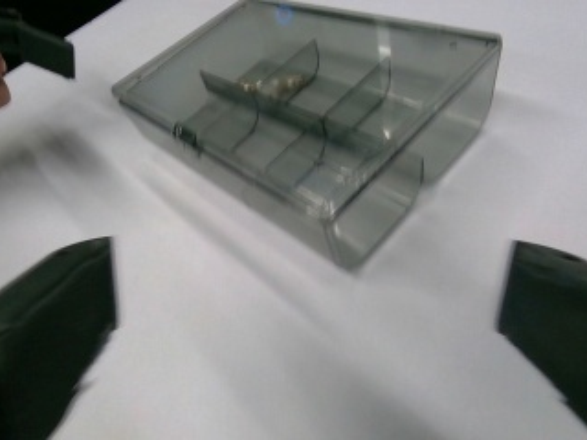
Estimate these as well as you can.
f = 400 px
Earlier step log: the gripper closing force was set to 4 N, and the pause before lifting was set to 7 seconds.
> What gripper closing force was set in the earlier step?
4 N
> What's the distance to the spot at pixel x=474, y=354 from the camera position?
about 15.3 centimetres
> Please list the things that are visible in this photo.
The photo shows a smoky transparent plastic box with dividers, some small items inside it, a white surface, and dark gripper parts at the edges.
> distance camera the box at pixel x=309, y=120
about 22.6 centimetres
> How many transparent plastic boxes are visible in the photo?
There is one transparent plastic box.
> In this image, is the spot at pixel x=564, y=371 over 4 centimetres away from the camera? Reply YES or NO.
YES
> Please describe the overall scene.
A grey-tinted, see-through container with internal partitions rests on a white surface, and a few small objects lie in one of its sections. Dark gripper fingers enter the view from the left and right edges, and another dark object appears at the upper left. The image is somewhat blurred.
